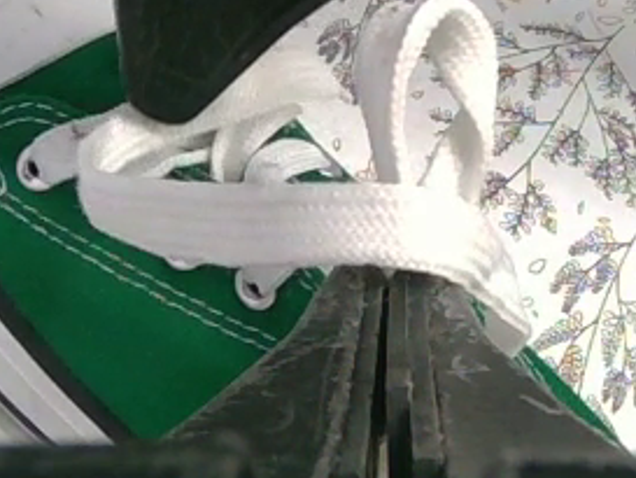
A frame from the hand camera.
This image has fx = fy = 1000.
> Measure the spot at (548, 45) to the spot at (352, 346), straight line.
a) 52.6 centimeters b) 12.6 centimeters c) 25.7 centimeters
c) 25.7 centimeters
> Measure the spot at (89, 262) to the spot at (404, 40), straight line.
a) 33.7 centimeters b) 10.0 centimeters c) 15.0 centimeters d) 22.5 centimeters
b) 10.0 centimeters
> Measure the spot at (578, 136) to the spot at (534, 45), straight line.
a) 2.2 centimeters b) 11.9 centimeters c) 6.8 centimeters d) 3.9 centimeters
d) 3.9 centimeters
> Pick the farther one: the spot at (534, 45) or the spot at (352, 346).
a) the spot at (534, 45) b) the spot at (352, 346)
a) the spot at (534, 45)
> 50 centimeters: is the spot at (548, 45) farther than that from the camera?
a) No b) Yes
a) No
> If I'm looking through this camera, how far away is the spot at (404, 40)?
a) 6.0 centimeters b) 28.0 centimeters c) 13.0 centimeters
c) 13.0 centimeters
